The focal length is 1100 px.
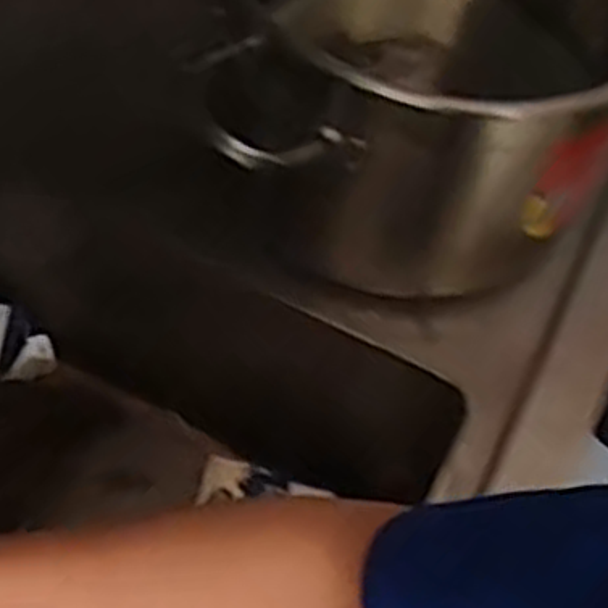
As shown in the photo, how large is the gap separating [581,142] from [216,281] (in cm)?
27.6

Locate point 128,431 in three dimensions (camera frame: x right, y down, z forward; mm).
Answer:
(-155, 112, 960)

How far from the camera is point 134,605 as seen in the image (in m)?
0.47

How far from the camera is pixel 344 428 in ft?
2.75

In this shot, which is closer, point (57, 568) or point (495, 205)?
point (57, 568)

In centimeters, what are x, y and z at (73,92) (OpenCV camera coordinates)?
(-16.1, -14.7, 75.8)

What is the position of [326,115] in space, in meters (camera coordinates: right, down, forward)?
(0.013, -0.111, 0.649)

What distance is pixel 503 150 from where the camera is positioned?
0.66 m

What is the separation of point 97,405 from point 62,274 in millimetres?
122

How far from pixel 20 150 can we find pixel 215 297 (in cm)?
18.2

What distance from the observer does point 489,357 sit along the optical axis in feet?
2.54

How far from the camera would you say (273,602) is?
0.46 meters

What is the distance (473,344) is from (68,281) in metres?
0.35

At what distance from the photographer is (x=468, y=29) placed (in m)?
0.83

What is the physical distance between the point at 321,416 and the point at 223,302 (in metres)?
0.12

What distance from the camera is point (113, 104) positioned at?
29.36 inches

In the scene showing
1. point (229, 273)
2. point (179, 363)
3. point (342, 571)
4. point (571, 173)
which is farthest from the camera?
point (179, 363)

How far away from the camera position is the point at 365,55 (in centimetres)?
80.0

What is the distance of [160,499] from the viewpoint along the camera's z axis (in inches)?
37.24

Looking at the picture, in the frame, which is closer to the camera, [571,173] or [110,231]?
[571,173]

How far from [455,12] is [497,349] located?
0.826ft

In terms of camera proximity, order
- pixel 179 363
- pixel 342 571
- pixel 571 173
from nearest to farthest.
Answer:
1. pixel 342 571
2. pixel 571 173
3. pixel 179 363

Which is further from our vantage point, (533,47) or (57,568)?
(533,47)
